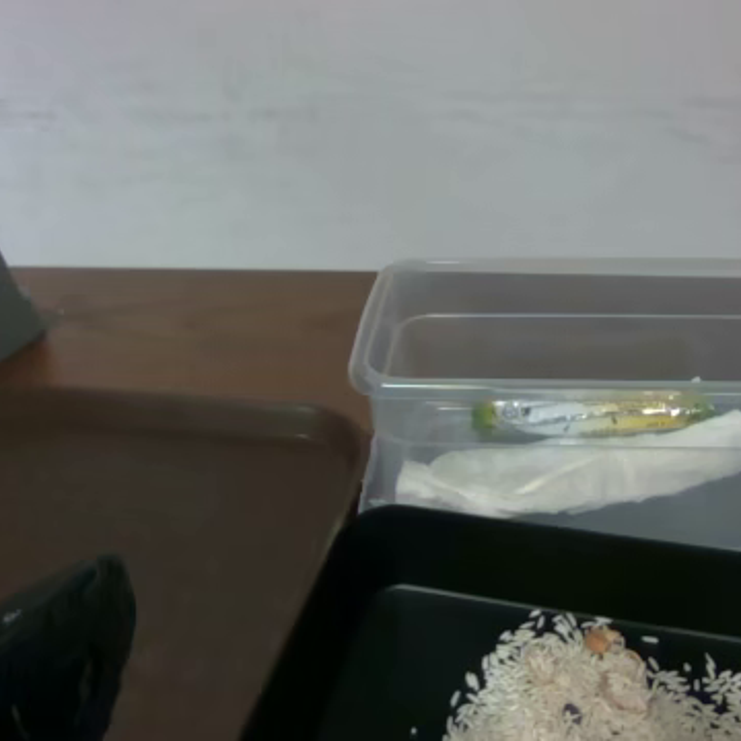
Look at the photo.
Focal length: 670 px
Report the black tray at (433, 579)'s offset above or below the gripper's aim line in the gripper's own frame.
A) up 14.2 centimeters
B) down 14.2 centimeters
B
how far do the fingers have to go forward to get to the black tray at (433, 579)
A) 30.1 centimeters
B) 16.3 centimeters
B
